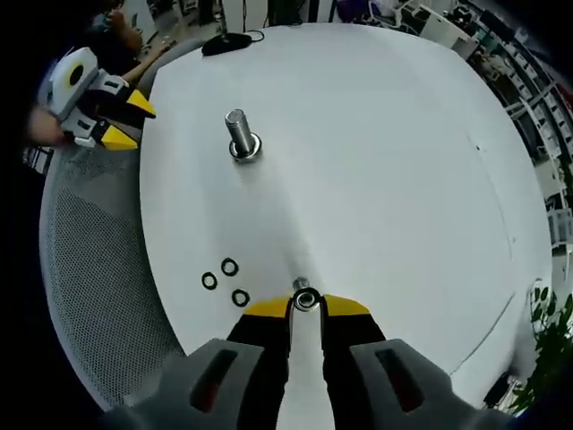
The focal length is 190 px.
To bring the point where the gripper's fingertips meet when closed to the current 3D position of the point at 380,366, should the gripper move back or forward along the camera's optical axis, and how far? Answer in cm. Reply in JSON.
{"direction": "back", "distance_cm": 8.6}

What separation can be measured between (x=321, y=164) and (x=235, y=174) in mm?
100

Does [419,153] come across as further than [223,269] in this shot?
Yes

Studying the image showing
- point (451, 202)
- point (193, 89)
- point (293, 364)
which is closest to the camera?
point (293, 364)

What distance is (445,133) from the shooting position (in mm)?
238

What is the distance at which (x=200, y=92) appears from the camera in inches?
9.29

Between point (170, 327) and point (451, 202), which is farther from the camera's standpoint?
point (451, 202)

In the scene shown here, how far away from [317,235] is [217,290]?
122 mm

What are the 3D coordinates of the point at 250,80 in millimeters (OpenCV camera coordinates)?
(-79, -217, 242)

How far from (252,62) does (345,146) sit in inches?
9.58

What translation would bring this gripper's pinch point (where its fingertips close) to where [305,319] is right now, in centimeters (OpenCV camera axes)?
(-0.5, 5.2, 4.5)

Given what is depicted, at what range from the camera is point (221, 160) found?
0.680 feet

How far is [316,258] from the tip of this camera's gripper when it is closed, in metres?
0.061

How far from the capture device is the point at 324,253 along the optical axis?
0.188 meters

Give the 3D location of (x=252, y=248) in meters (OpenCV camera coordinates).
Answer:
(-0.047, 0.035, 0.187)

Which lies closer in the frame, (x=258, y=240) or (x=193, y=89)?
(x=258, y=240)

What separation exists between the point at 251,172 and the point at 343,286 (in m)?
0.159

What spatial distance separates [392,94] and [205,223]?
1.133 ft

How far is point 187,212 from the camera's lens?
192 mm

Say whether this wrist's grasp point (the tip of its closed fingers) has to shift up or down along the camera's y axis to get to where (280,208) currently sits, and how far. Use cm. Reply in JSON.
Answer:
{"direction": "up", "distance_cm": 6.2}

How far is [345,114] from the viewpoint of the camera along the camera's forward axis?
0.230 metres

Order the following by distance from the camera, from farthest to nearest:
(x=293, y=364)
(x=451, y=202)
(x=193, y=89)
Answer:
1. (x=193, y=89)
2. (x=451, y=202)
3. (x=293, y=364)

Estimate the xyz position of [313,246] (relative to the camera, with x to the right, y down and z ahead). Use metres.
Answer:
(0.015, 0.033, 0.190)

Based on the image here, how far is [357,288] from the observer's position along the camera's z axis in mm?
182

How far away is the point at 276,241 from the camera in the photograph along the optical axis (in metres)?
0.189

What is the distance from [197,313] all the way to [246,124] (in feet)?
0.673

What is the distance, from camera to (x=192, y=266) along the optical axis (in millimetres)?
179
